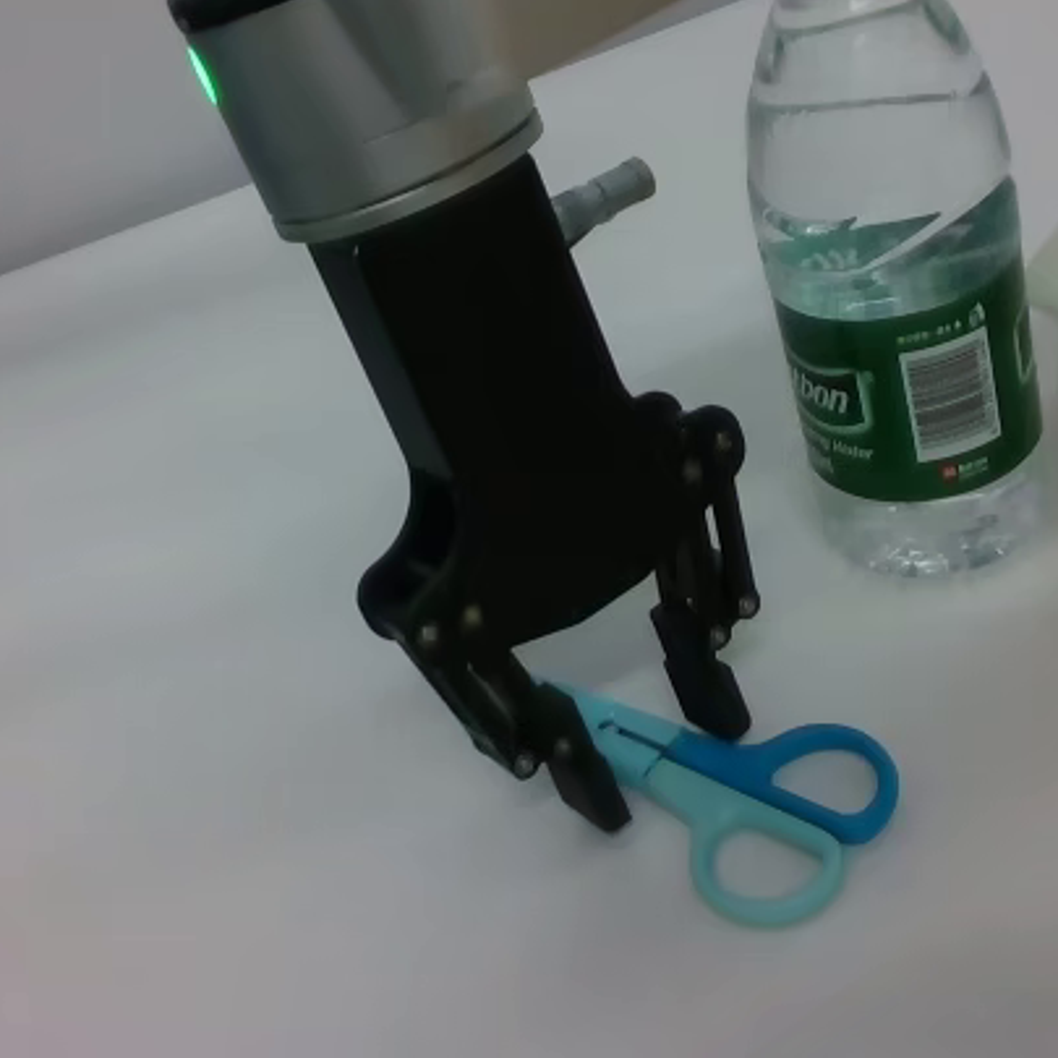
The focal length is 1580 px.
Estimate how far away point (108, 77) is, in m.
0.727
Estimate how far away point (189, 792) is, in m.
0.409
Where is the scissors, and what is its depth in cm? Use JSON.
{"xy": [719, 785], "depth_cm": 35.5}
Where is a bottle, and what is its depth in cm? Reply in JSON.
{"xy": [881, 155], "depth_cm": 34.5}
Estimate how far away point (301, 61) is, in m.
0.254
